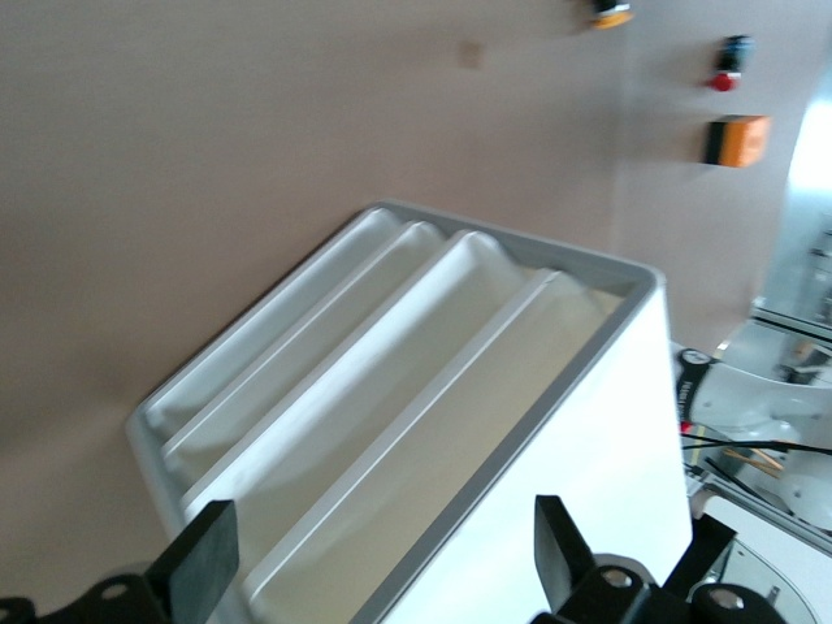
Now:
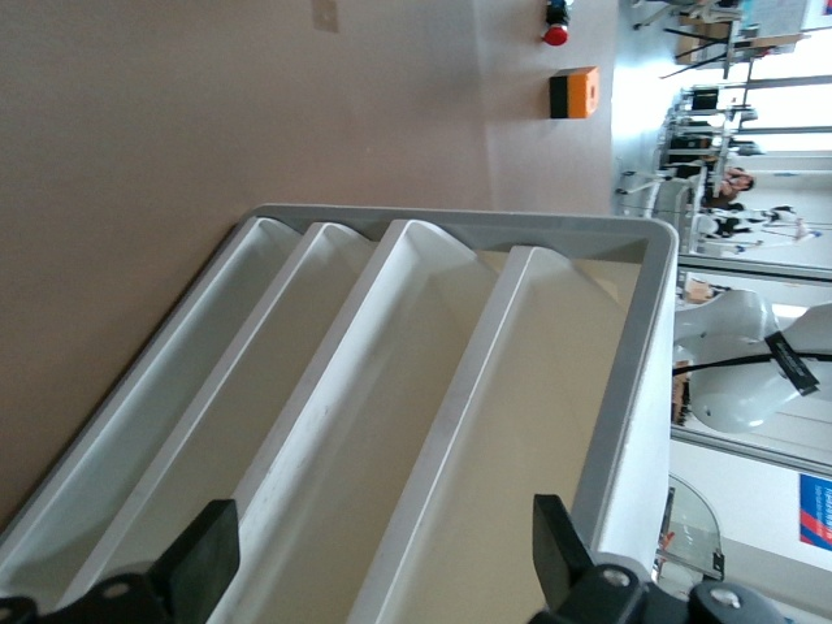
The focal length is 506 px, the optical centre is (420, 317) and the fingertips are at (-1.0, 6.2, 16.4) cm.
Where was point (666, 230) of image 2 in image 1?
[655, 277]
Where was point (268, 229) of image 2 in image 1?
[380, 219]
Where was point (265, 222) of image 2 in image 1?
[380, 214]
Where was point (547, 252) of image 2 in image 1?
[568, 277]
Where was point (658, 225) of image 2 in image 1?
[648, 272]
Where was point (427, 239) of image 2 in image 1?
[483, 250]
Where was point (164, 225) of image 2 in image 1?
[306, 202]
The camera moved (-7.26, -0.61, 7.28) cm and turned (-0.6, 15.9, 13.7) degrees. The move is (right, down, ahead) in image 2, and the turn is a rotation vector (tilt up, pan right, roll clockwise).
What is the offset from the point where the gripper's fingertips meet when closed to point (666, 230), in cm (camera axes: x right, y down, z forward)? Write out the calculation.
In image 1: (655, 277)
Lens distortion: small
Without the rotation = (655, 277) rotated by (0.6, -15.9, -13.7) degrees = (487, 241)
Shift in x = 487 − 666 = -179 px
Pixels from centre = 487 − 420 = 67 px
Depth = (focal length × move right − pixels from centre × move ahead) ÷ shift = (506 × (-7.26) − 67 × 7.28) ÷ (-179) = (-3673.56 − 487.76) ÷ (-179) = -4161.32 ÷ (-179) = 23.2 cm
Right of the camera = (x − centre x) × depth ÷ focal length = (666 − 420) × 23.2 ÷ 506 = 11.3 cm
Down from the camera = (y − centre y) × depth ÷ focal length = (230 − 317) × 23.2 ÷ 506 = -4.0 cm
Offset = (right, down, depth) − fingertips = (11.3, -4.0, 23.2) − (-1.0, 6.2, 16.4) = (12.3, -10.2, 6.8) cm
Between the fingers? no
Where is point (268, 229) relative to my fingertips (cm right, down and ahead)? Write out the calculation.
In image 1: (380, 219)
Lens distortion: small
Without the rotation = (380, 219) rotated by (0.6, -15.9, -13.7) degrees = (208, 237)
Shift in x = 208 − 268 = -60 px
Pixels from centre = 208 − 420 = -212 px
Depth = (focal length × move right − pixels from centre × move ahead) ÷ shift = (506 × (-7.26) − (-212) × 7.28) ÷ (-60) = (-3673.56 − (-1543.36)) ÷ (-60) = -2130.2 ÷ (-60) = 35.5 cm
Right of the camera = (x − centre x) × depth ÷ focal length = (268 − 420) × 35.5 ÷ 506 = -10.7 cm
Down from the camera = (y − centre y) × depth ÷ focal length = (229 − 317) × 35.5 ÷ 506 = -6.2 cm
Offset = (right, down, depth) − fingertips = (-10.7, -6.2, 35.5) − (-1.0, 6.2, 16.4) = (-9.7, -12.4, 19.1) cm
Between the fingers? no
